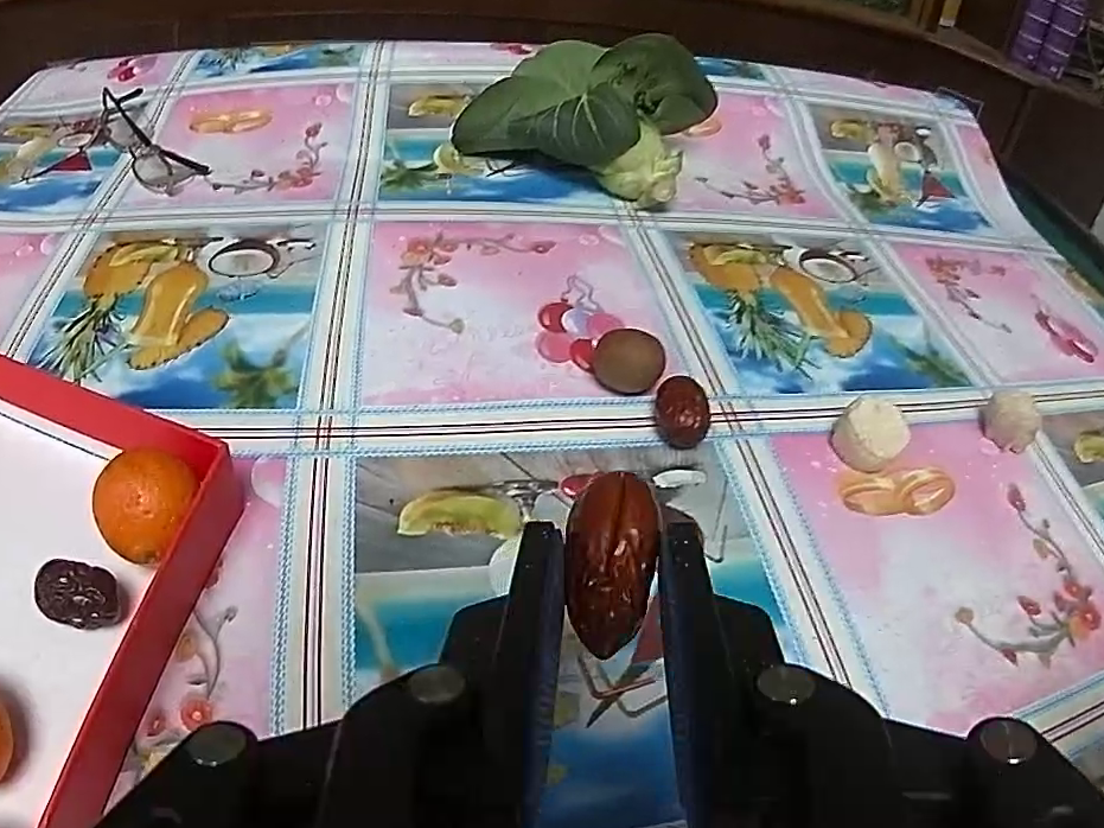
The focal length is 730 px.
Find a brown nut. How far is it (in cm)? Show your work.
Position in the image: (614, 517)
Endpoints: (604, 659), (617, 472)
Size in the image = √((617 − 604)² + (659 − 472)²) = 187 px
Actual size ≈ 3.2 cm
Distance from the camera = focal length × actual size ÷ size in the image = 730 × 3.2 ÷ 187 = 12.5 cm
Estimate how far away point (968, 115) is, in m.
0.519
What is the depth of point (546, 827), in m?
0.141
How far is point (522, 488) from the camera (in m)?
0.219
